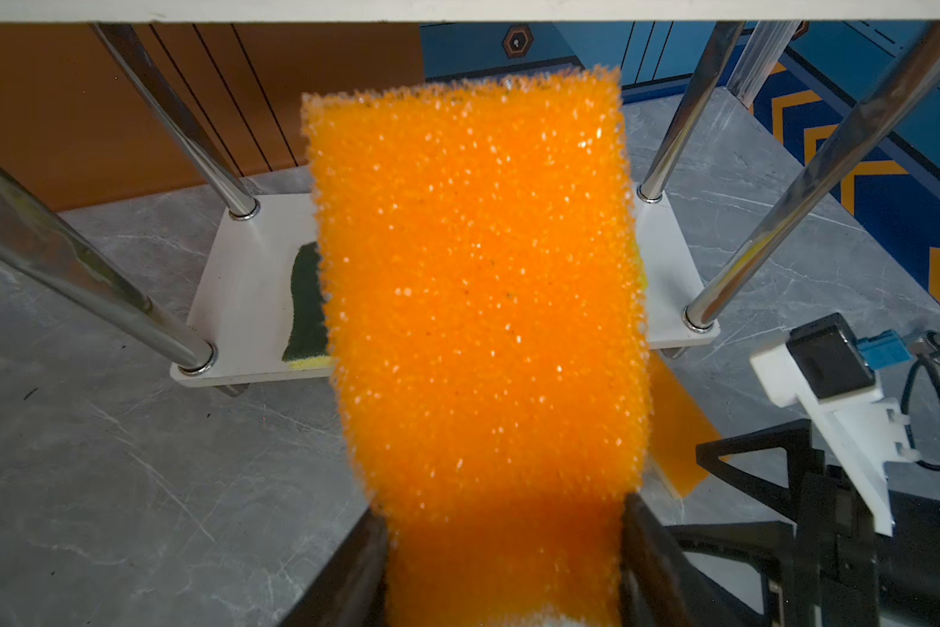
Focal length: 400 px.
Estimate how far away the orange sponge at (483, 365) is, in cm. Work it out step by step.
Physical size ≈ 6.8 cm
Edge pixels: (333, 383), (649, 346)
Size in pixels = √((649 - 333)² + (383 - 346)²) = 318 px
Distance = focal length · physical size / size in pixels = 400 · 6.8 / 318 = 8.6 cm
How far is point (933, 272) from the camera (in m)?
0.554
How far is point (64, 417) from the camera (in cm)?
37.4
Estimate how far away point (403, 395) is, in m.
0.080
